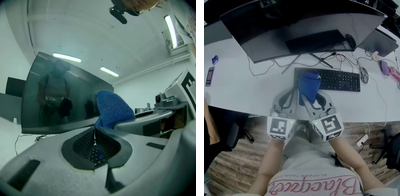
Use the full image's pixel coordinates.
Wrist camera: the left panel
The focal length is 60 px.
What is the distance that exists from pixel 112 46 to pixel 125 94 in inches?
108.44

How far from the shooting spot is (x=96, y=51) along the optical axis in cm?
226.3

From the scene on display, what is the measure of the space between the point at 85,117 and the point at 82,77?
0.808ft

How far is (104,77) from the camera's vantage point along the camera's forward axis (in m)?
4.220

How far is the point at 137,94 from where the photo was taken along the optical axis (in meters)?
2.940

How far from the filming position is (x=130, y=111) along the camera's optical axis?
111mm

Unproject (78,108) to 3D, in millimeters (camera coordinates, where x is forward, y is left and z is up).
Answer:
(318, 111, -61)

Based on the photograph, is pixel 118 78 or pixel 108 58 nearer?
pixel 108 58

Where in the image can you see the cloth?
(113,108)

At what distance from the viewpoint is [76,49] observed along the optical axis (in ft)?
6.826

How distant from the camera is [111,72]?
9.417 feet

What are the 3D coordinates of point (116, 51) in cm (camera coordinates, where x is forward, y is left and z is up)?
(217.7, -87.9, 210.6)

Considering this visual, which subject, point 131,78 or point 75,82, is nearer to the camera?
point 75,82

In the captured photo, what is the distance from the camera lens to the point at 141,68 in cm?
288.5

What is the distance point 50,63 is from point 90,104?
0.321 metres

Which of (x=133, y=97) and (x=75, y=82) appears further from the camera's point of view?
(x=133, y=97)

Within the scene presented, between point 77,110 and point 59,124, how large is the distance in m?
0.126

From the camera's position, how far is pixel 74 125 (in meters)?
0.284
